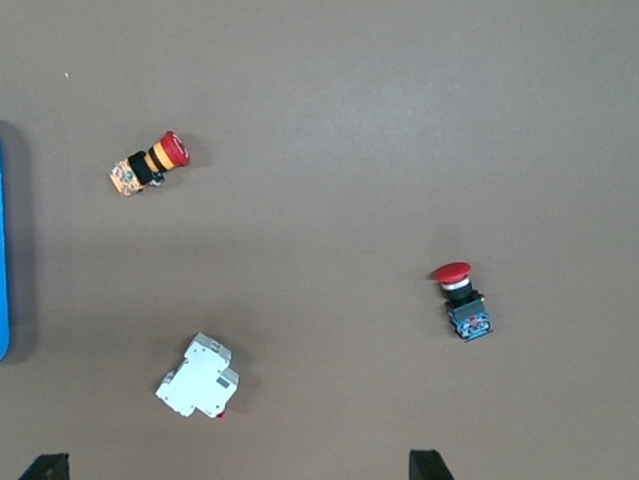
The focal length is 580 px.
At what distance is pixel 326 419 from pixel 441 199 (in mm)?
274

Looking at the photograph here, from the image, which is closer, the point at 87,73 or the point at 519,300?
the point at 87,73

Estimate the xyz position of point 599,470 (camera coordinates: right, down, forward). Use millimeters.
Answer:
(319, 264, 674)

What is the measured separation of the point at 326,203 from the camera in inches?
24.13

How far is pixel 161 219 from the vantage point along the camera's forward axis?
1.980 feet

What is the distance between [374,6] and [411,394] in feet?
1.358

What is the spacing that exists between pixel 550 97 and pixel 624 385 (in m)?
0.329

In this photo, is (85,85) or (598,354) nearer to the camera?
(85,85)

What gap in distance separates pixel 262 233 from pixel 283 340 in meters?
0.120

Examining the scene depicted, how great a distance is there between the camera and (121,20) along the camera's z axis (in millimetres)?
575

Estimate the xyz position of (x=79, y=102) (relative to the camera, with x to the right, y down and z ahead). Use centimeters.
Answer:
(-24.9, -14.3, 58.3)

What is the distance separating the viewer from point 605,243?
63.9 centimetres

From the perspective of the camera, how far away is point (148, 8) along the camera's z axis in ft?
1.889

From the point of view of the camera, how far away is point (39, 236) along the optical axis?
598 mm

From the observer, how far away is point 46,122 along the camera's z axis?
58.3cm

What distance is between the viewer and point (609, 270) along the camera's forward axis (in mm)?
644

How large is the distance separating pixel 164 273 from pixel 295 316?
5.88 inches

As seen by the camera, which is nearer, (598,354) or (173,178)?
(173,178)

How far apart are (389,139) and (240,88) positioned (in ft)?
0.534

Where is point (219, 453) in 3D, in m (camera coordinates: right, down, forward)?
(-0.114, 0.243, 0.642)

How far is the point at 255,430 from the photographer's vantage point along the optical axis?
641 mm
